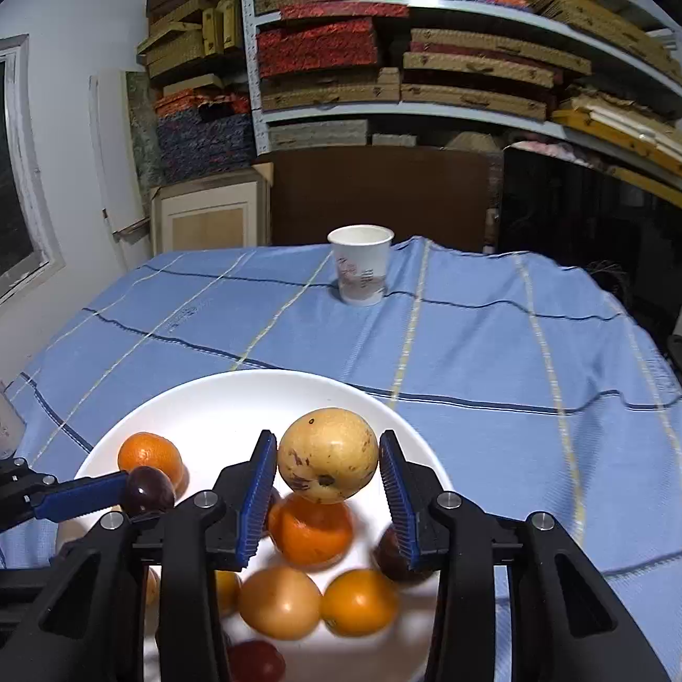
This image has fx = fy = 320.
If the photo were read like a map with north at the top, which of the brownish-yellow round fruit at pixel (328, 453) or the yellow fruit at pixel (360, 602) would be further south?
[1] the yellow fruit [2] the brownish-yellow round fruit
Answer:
[1] the yellow fruit
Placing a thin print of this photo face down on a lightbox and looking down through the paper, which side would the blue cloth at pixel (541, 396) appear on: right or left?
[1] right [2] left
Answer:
[2] left
